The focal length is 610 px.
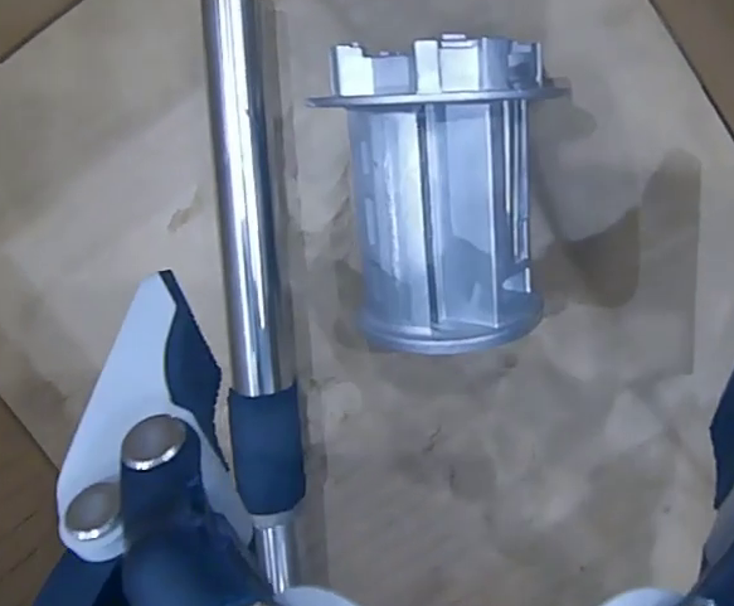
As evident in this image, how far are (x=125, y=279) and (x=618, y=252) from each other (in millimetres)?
143

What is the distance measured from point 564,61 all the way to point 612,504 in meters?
0.133

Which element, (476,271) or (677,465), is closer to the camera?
(476,271)

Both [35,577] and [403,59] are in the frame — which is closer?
[403,59]

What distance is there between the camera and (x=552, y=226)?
16.8 centimetres

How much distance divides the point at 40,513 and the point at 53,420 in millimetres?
25

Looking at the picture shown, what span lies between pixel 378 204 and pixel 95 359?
0.371ft

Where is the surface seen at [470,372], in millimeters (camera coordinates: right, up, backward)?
(30, -23, -183)

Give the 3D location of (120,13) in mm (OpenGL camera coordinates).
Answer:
(-70, 79, -178)

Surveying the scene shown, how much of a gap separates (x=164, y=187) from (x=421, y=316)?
0.313ft

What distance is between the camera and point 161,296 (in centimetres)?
11.2

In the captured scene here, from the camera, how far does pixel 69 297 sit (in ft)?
0.655

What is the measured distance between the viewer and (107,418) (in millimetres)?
102

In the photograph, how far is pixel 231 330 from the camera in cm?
17.5

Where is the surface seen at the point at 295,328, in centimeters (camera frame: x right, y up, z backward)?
(-2.0, -0.9, -19.0)

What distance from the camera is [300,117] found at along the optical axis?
0.575 feet

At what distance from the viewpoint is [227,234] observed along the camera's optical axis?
0.553ft

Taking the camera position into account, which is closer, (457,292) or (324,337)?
(457,292)

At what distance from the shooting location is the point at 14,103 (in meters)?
0.189

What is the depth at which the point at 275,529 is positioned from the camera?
0.187m

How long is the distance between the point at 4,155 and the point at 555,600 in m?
0.210
